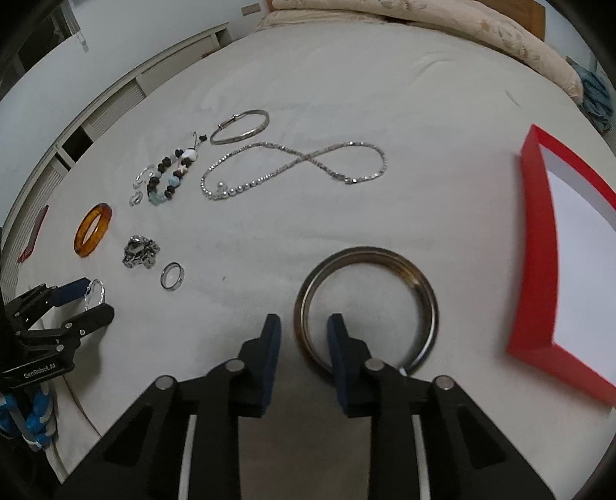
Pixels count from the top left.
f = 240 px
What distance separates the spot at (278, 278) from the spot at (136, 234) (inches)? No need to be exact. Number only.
6

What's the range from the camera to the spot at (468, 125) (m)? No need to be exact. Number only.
0.17

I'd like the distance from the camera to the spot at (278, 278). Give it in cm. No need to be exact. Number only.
13

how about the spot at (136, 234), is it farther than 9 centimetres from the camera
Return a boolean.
True

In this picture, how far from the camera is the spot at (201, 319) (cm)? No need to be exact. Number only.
13

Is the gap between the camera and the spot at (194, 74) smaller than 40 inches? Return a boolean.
True

